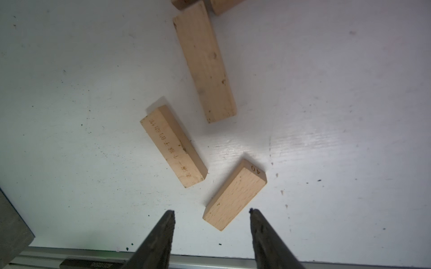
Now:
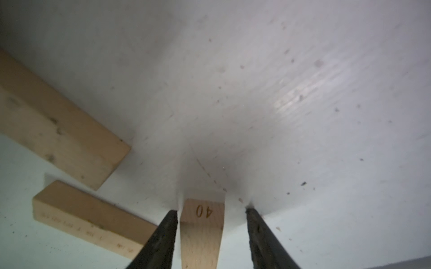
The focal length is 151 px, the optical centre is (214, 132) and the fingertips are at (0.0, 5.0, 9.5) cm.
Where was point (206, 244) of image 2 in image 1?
[247, 191]
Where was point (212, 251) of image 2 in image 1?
[246, 198]
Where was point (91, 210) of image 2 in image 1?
[180, 136]
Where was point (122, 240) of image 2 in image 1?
[190, 165]
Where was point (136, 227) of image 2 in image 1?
[198, 162]
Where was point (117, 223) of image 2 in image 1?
[191, 152]
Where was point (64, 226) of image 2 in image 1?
[157, 136]
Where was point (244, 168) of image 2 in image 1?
[292, 155]
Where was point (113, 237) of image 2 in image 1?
[187, 159]
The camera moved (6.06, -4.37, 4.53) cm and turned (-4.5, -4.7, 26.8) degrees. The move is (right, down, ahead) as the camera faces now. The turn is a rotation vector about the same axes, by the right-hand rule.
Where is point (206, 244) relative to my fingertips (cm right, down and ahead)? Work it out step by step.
Match in image 1: (247, 191)
Lens distortion: small
Corrected for the turn = (247, 191) rotated by (4.5, 4.7, -26.8) degrees = (280, 156)
Parallax in y = 156 - 244 = -88 px
Pixels from centre = 156 - 132 = 24 px
Depth = (focal length × move down - pixels from centre × move ahead) / parallax = (151 × (-4.37) - 24 × 4.53) / (-88) = (-659.87 - 108.72) / (-88) = -768.59 / (-88) = 8.7 cm
Right of the camera ≈ -0.4 cm
Down from the camera ≈ 6.1 cm
From the fingertips = (right, down, depth) - fingertips = (-0.4, 6.1, 8.7) - (0.0, 5.0, 9.5) = (-0.4, 1.1, -0.8) cm
Is that point where the fingertips would close? yes
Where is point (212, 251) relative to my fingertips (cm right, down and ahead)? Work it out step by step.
Match in image 1: (246, 198)
Lens distortion: small
Corrected for the turn = (246, 198) rotated by (4.5, 4.7, -26.8) degrees = (282, 162)
Parallax in y = 162 - 251 = -89 px
Pixels from centre = 162 - 132 = 30 px
Depth = (focal length × move down - pixels from centre × move ahead) / parallax = (151 × (-4.37) - 30 × 4.53) / (-89) = (-659.87 - 135.9) / (-89) = -795.77 / (-89) = 8.9 cm
Right of the camera ≈ -0.1 cm
Down from the camera ≈ 6.6 cm
From the fingertips = (right, down, depth) - fingertips = (-0.1, 6.6, 8.9) - (0.0, 5.0, 9.5) = (-0.1, 1.6, -0.6) cm
Is that point where the fingertips would close? maybe
